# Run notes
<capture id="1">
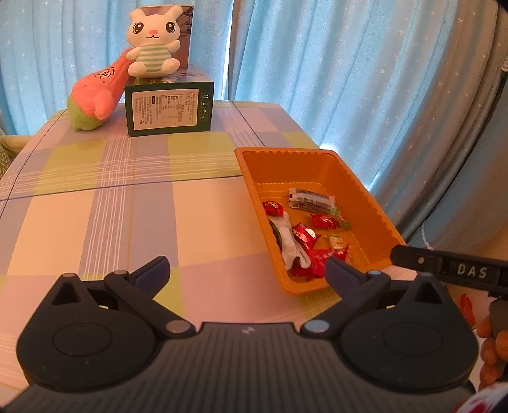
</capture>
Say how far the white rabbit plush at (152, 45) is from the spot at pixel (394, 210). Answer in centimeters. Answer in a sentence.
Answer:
They're about 136 cm apart.
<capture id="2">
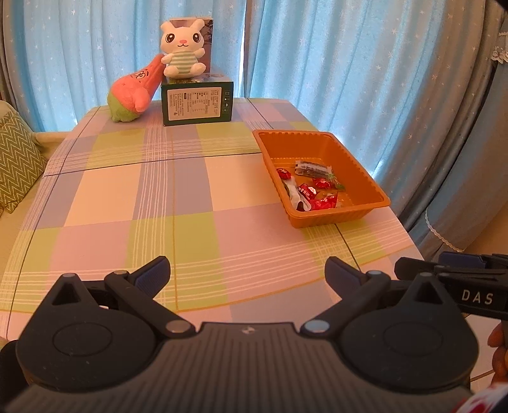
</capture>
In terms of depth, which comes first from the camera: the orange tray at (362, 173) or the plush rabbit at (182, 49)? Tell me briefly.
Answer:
Going with the orange tray.
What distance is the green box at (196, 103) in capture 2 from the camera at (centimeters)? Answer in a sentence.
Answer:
That's 62 cm.
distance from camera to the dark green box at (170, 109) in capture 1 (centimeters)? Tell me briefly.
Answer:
Estimated at 49 cm.
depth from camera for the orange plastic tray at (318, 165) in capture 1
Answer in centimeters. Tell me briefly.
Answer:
About 46 cm from the camera.
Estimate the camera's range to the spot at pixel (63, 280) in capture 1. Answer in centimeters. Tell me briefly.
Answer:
Roughly 7 cm.
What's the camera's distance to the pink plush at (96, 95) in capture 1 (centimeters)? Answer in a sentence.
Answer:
Its depth is about 44 cm.
